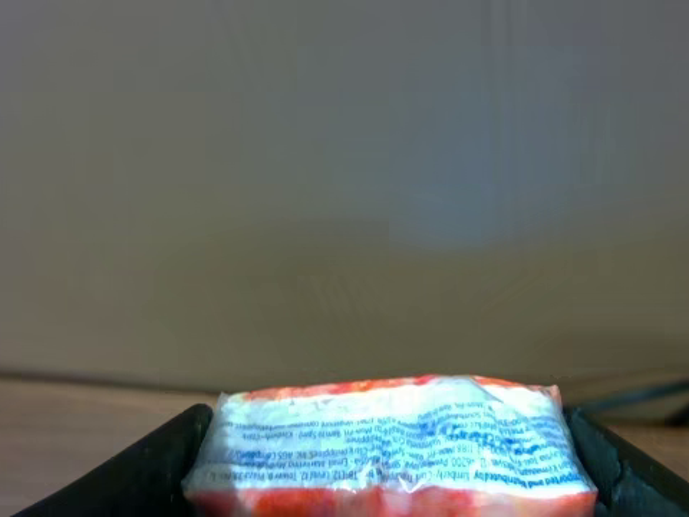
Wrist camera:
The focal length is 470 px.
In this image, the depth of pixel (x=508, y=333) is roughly 22cm.
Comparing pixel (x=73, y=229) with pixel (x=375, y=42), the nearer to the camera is pixel (x=375, y=42).
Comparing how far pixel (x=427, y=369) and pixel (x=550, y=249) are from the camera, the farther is pixel (x=427, y=369).
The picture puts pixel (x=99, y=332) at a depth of 34cm.
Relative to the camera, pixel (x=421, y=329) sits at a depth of 24cm.
